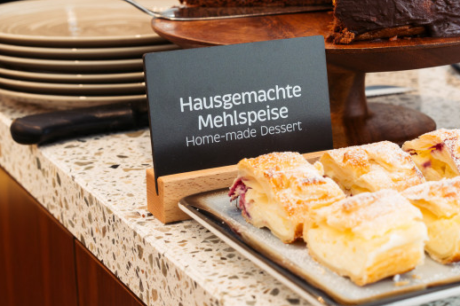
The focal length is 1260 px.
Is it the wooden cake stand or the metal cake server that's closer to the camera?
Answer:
wooden cake stand
